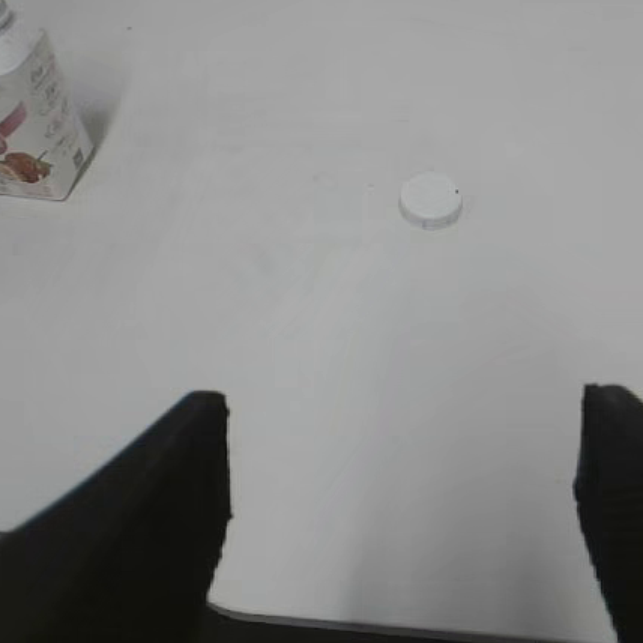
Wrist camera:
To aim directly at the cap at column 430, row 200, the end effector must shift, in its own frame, down.
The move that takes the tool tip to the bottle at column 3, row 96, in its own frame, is 21.1 centimeters to the left, 0.1 centimeters up and 31.4 centimeters forward.
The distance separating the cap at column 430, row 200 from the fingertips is 35.2 centimeters.
